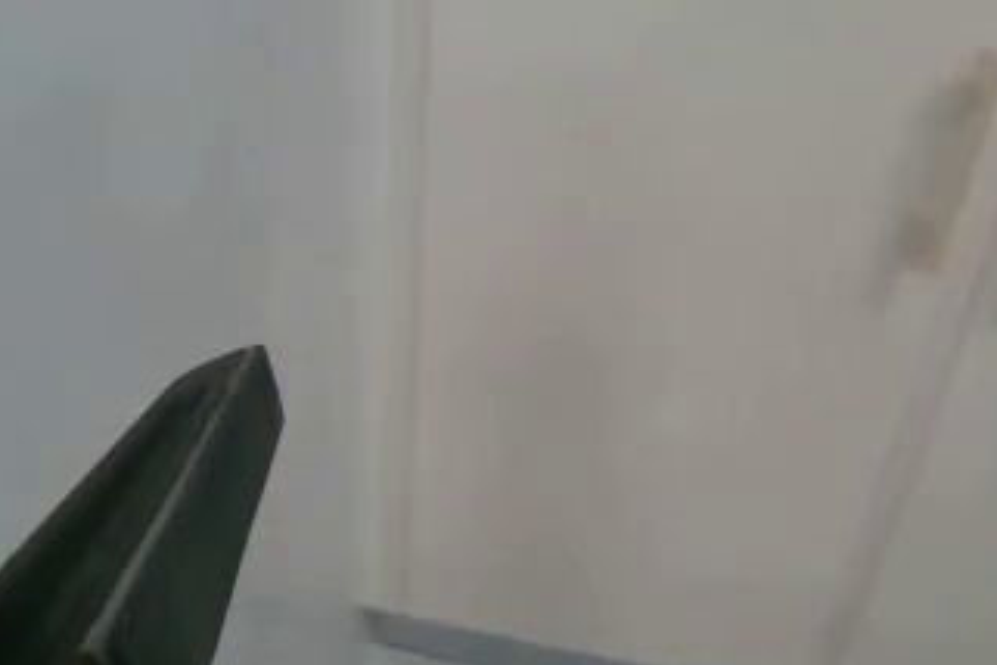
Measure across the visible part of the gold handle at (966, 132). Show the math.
Physical size ≈ 14.7 cm
Endpoints: (920, 268), (994, 51)
Size in pixels = sqrt((994 - 920)^2 + (268 - 51)^2) = 229 px
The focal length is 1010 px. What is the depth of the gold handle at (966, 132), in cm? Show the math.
Distance from the camera = focal length * physical size / size in pixels = 1010 * 14.7 / 229 = 64.8 cm
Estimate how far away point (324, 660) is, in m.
0.924
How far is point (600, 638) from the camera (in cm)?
94.2
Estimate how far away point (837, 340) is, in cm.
74.1
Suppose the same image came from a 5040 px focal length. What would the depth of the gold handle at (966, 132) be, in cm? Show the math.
Distance from the camera = focal length * physical size / size in pixels = 5040 * 14.7 / 229 = 323.5 cm
